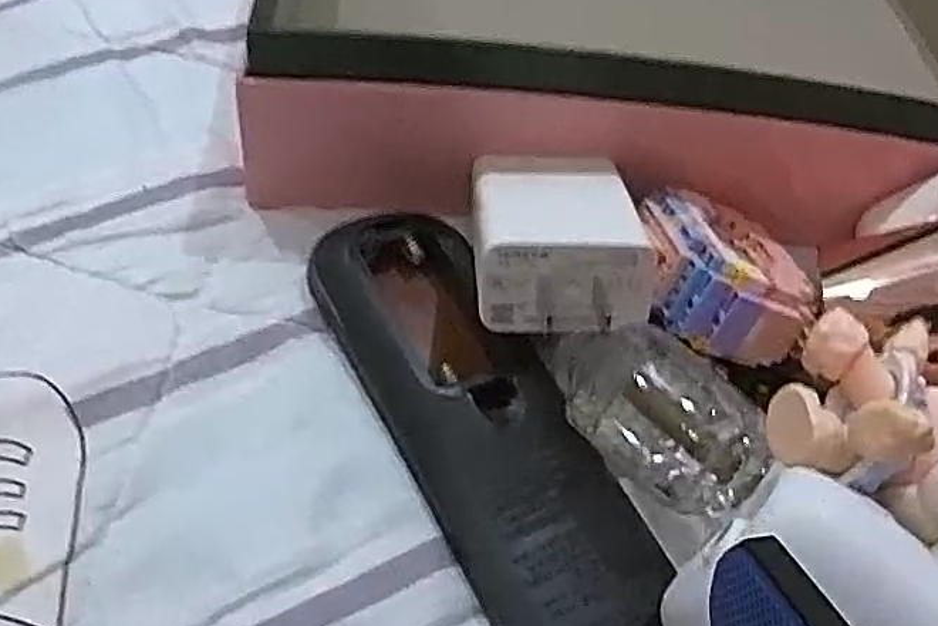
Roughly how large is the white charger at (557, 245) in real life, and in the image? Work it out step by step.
Real size ≈ 4.1 cm
Opposite edges: (473, 245), (653, 245)
Size in pixels = 653 - 473 = 180 px
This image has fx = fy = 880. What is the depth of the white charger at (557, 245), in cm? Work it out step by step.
Depth = focal length * real size / size in pixels = 880 * 4.1 / 180 = 20.0 cm
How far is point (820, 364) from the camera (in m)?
0.171
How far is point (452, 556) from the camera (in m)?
0.183
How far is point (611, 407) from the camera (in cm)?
18.7
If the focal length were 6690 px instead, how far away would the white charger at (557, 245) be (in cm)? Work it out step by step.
Depth = focal length * real size / size in pixels = 6690 * 4.1 / 180 = 152.4 cm
